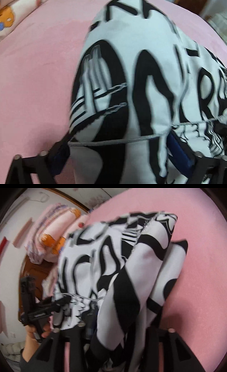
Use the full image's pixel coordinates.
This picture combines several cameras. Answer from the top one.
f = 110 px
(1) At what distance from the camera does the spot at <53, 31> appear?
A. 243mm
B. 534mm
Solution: A.
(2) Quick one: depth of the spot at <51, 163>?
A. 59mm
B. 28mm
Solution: A.
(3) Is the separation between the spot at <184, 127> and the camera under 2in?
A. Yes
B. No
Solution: B.
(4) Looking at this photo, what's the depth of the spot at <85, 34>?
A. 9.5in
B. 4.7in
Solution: A.
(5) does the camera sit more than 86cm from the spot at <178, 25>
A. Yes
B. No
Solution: B.
